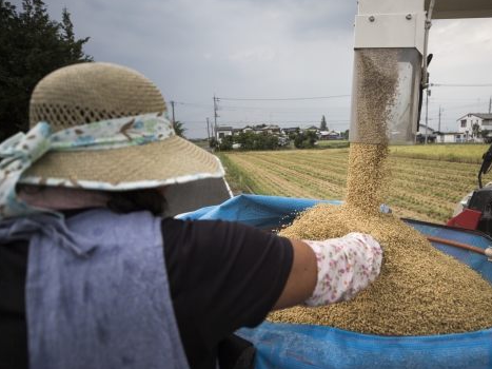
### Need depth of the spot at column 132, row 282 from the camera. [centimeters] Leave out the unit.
63.6

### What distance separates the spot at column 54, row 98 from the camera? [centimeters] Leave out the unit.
69.1

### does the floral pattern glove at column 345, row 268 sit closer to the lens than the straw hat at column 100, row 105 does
no

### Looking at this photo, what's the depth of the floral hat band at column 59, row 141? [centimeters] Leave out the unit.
69.5

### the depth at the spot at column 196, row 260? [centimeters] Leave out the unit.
67.8

